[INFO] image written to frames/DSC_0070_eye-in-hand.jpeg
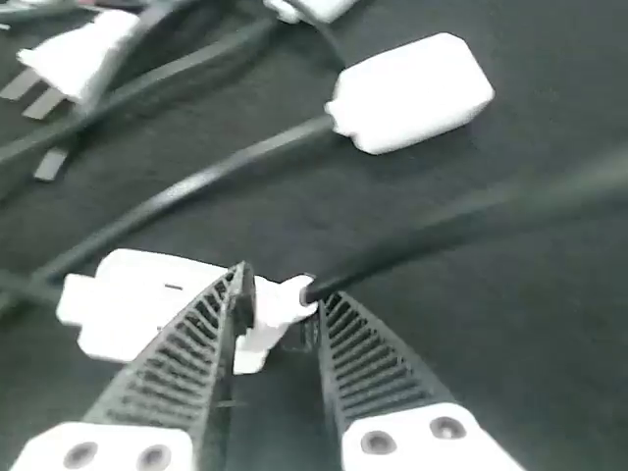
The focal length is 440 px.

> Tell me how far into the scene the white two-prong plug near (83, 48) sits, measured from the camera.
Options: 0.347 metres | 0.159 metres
0.159 metres
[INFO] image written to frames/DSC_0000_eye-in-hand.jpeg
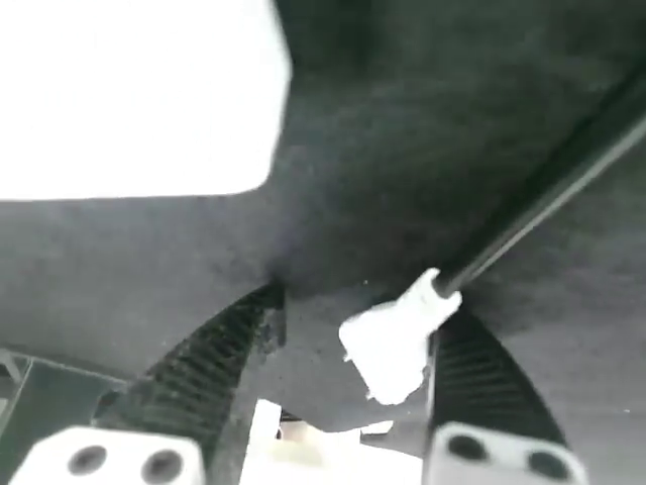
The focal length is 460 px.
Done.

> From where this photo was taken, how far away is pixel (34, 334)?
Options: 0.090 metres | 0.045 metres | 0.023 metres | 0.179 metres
0.179 metres
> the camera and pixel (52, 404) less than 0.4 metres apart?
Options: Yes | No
Yes
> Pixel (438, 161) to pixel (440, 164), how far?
0.001 metres
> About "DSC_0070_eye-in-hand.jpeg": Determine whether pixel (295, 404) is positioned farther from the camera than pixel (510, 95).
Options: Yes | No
No
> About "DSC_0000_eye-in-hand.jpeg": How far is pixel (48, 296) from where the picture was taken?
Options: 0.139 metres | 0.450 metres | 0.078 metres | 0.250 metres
0.139 metres
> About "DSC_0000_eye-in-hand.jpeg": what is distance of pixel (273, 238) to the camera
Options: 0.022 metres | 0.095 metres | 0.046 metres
0.095 metres
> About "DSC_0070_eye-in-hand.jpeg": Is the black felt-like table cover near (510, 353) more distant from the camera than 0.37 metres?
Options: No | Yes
No
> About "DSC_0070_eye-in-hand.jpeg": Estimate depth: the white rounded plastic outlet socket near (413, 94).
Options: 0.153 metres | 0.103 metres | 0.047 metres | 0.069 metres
0.153 metres
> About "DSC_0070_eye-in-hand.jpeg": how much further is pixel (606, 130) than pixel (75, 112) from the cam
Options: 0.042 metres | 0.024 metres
0.024 metres
